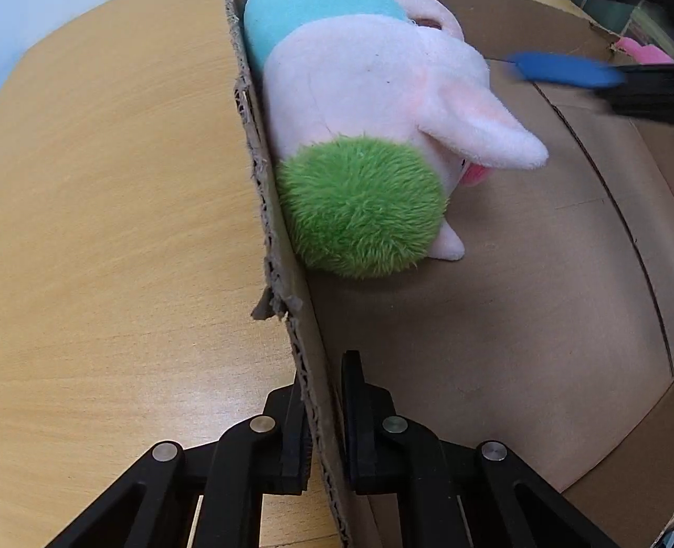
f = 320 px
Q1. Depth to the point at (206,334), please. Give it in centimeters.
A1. About 16.6 cm

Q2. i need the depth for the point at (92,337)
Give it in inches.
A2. About 6.3 in

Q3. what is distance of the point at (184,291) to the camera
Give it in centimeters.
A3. About 17.3 cm

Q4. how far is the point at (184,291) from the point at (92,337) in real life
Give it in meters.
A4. About 0.075 m

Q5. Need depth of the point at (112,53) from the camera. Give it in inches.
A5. About 10.4 in

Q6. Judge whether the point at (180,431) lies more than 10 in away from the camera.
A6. No

